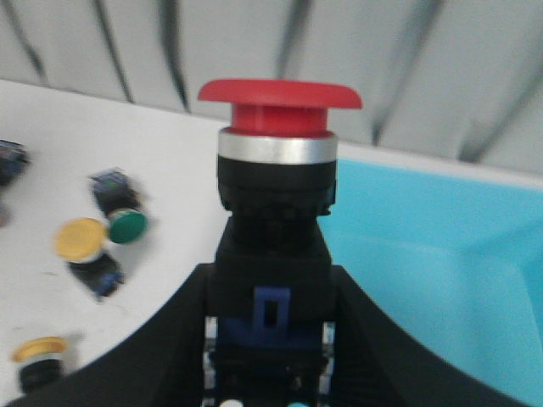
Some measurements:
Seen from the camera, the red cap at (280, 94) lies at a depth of 0.082 metres.
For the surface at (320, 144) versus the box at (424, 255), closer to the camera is the surface at (320, 144).
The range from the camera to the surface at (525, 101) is 0.440 metres.
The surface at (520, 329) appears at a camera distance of 0.375 metres.
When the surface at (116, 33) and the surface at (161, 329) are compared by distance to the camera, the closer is the surface at (161, 329).
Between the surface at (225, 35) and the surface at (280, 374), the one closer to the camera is the surface at (280, 374).
